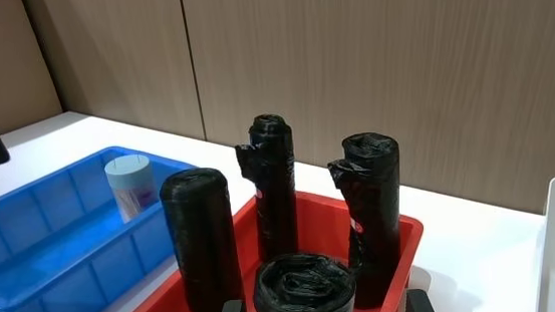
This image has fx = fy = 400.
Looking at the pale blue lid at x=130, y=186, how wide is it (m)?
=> 0.046 meters.
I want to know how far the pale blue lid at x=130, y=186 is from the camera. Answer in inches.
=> 17.7 inches.
